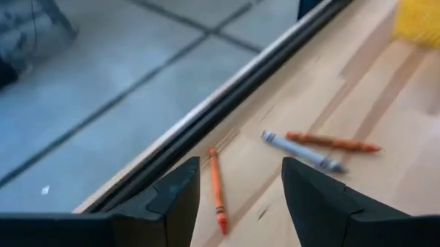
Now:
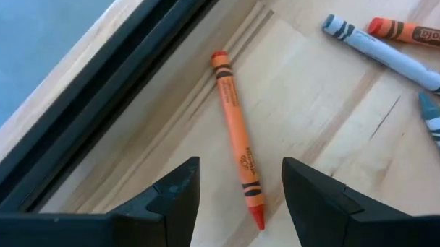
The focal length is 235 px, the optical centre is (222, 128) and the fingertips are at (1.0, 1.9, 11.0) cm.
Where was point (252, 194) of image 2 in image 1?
[220, 212]
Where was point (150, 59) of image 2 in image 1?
[181, 149]
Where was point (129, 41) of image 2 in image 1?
[173, 141]
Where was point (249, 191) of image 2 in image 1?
[219, 211]
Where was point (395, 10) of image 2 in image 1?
[301, 128]
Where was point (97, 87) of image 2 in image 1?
[156, 157]
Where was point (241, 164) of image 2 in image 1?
[216, 197]
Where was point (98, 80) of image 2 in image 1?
[157, 155]
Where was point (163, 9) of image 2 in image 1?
[191, 128]
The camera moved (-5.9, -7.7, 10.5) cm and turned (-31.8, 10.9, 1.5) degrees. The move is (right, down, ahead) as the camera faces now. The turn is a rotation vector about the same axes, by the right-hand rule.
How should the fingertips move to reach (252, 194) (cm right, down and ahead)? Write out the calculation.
Same point in image 1: (220, 212)
Lens distortion: small
Without the rotation = (220, 212) rotated by (31.8, -10.9, -1.5) degrees = (175, 78)
Shift in y = 78 - 194 = -116 px
Pixels from centre = 78 - 128 = -50 px
Depth = (focal length * move down - pixels from centre * move ahead) / shift = (235 * (-7.7) - (-50) * 10.5) / (-116) = (-1809.5 - (-525)) / (-116) = -1284.5 / (-116) = 11.1 cm
Right of the camera = (x - centre x) * depth / focal length = (252 - 222) * 11.1 / 235 = 1.4 cm
Down from the camera = (y - centre y) * depth / focal length = (194 - 128) * 11.1 / 235 = 3.1 cm
From the fingertips = (right, down, depth) - fingertips = (1.4, 3.1, 11.1) - (1.0, 1.9, 11.0) = (0.4, 1.2, 0.1) cm
Between the fingers? maybe
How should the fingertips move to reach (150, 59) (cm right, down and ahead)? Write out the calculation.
Same point in image 1: (181, 149)
Lens distortion: small
Without the rotation = (181, 149) rotated by (31.8, -10.9, -1.5) degrees = (122, 9)
Shift in y = 9 - 59 = -50 px
Pixels from centre = 9 - 128 = -119 px
Depth = (focal length * move down - pixels from centre * move ahead) / shift = (235 * (-7.7) - (-119) * 10.5) / (-50) = (-1809.5 - (-1249.5)) / (-50) = -560 / (-50) = 11.2 cm
Right of the camera = (x - centre x) * depth / focal length = (150 - 222) * 11.2 / 235 = -3.4 cm
Down from the camera = (y - centre y) * depth / focal length = (59 - 128) * 11.2 / 235 = -3.3 cm
From the fingertips = (right, down, depth) - fingertips = (-3.4, -3.3, 11.2) - (1.0, 1.9, 11.0) = (-4.4, -5.2, 0.2) cm
Between the fingers? no
